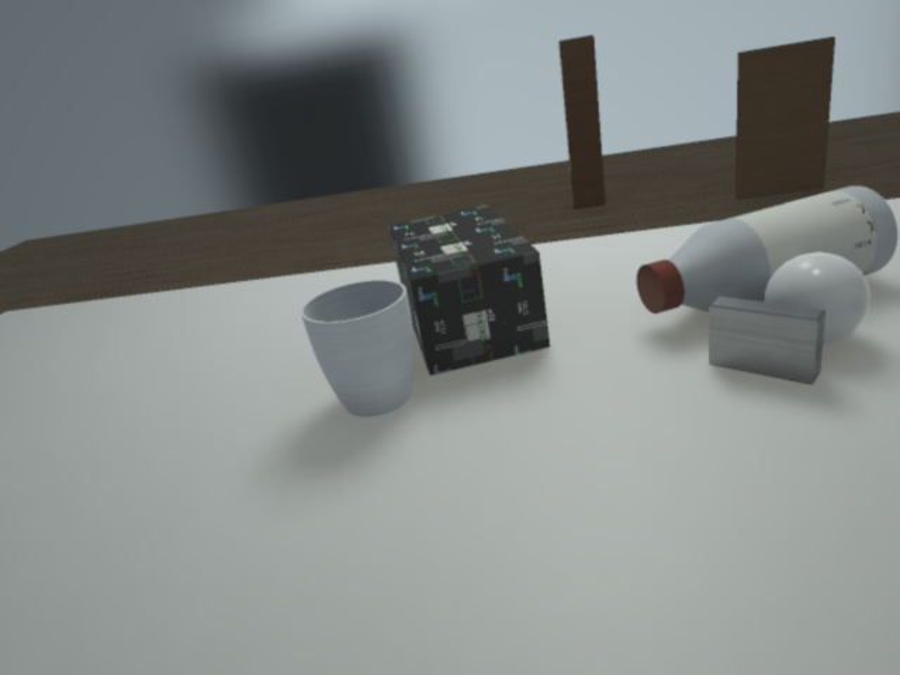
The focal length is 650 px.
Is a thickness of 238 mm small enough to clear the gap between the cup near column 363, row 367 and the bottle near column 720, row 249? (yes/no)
no

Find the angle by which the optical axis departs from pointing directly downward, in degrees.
65

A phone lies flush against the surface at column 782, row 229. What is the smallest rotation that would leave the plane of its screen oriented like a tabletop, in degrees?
38

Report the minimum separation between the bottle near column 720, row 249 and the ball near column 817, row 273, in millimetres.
5

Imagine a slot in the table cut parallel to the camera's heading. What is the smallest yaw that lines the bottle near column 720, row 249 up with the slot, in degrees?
78

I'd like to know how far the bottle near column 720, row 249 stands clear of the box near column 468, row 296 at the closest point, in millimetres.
59

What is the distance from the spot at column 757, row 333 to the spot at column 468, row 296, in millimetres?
153

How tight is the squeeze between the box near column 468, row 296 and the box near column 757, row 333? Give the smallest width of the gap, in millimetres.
92

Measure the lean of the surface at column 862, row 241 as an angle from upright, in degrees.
12

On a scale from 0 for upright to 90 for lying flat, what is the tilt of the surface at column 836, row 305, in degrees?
15

